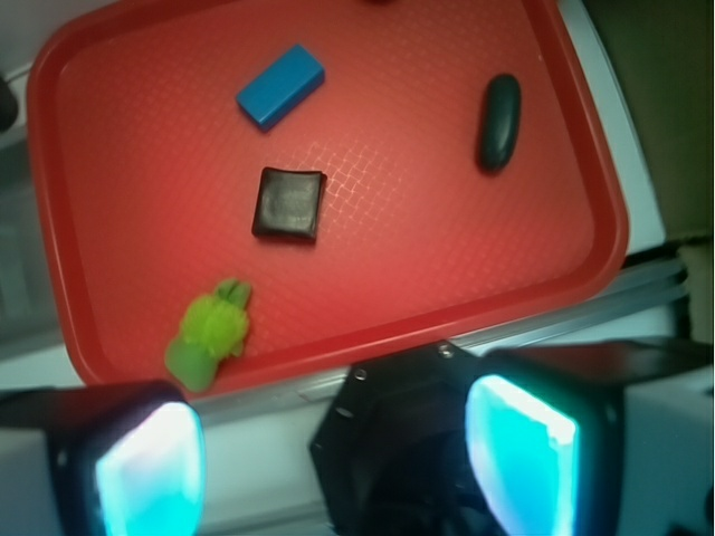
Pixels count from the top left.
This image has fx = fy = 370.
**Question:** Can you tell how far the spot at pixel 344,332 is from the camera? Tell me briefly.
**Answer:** I'd say 26.0 centimeters.

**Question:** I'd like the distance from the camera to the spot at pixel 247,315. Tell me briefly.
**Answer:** Somewhere near 26.0 centimeters.

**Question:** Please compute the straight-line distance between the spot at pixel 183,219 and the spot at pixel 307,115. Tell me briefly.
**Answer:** I get 11.7 centimeters.

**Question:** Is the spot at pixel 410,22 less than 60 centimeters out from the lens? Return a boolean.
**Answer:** True

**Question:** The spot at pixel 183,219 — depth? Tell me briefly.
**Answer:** The camera is 26.3 centimeters from the spot at pixel 183,219.

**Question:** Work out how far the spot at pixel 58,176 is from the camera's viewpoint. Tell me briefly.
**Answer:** 26.2 centimeters.

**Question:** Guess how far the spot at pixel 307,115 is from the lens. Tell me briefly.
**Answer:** 26.6 centimeters from the camera.

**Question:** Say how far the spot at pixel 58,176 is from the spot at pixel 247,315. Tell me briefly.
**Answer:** I get 17.8 centimeters.

